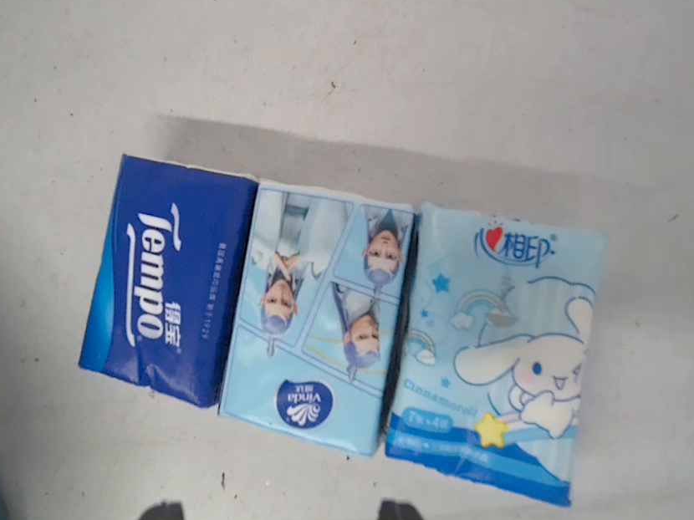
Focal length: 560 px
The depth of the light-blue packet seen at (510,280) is 16 cm.
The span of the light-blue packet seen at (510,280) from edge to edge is 5 cm.
